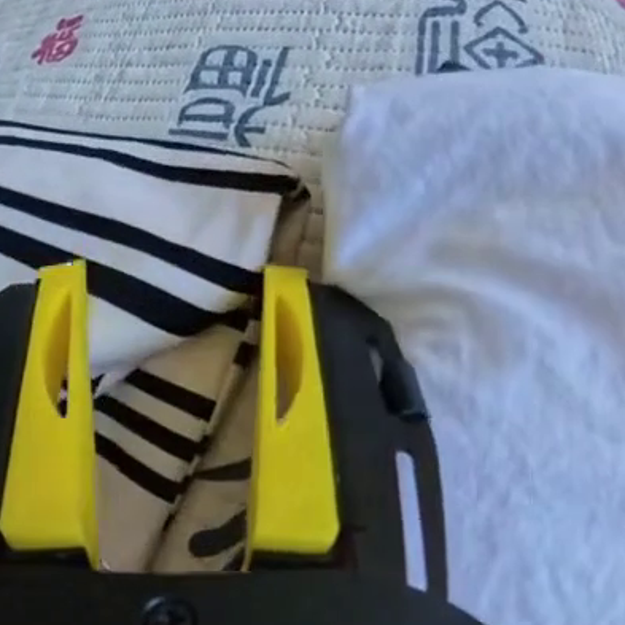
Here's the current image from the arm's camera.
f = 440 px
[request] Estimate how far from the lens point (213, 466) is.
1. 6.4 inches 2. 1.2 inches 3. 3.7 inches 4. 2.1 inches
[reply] 1
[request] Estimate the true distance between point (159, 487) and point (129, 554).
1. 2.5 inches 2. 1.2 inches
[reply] 2
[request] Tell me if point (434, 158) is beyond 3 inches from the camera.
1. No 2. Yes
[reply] 2
